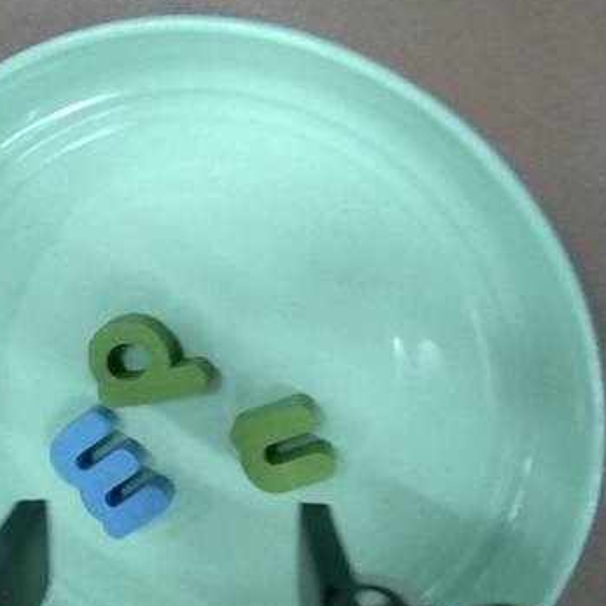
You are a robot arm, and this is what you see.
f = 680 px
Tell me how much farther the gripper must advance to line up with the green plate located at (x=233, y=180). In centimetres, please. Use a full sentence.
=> Along the tool axis, the green plate located at (x=233, y=180) sits beyond the tool tip by 2 centimetres.
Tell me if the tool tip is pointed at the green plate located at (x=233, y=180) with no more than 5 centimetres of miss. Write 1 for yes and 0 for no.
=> 0
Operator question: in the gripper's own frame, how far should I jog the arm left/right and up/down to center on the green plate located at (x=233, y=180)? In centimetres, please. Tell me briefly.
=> Move 2 centimetres to the right and 9 centimetres up.
